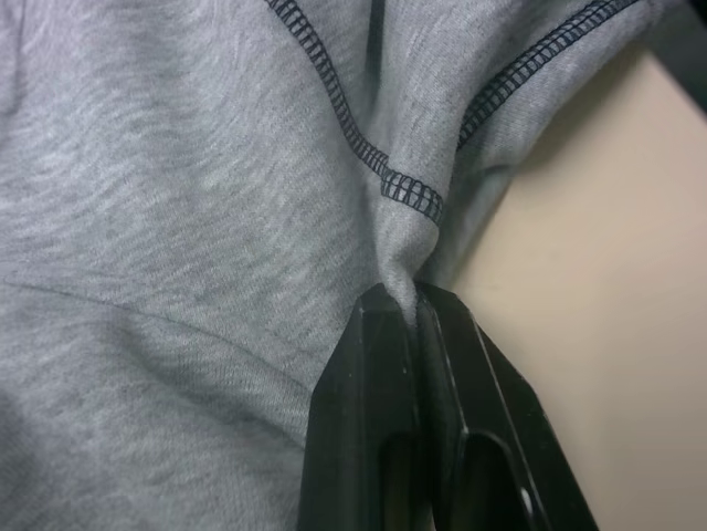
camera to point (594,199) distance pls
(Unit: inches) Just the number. 4.1
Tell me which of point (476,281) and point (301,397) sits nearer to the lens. point (301,397)
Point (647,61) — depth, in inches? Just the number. 4.1
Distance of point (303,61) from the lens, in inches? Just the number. 3.9
